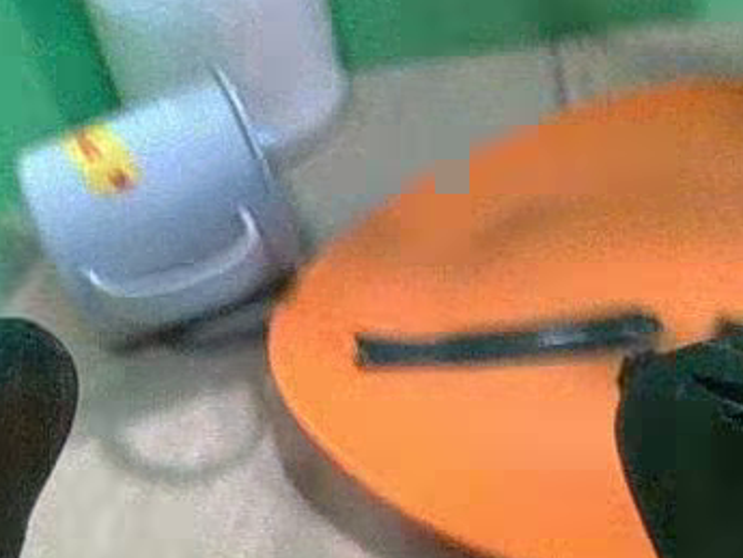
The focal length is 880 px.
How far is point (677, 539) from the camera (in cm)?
8.7
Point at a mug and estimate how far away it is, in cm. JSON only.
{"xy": [160, 197], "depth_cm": 30.3}
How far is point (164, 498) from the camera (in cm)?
28.8
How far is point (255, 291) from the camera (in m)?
0.329
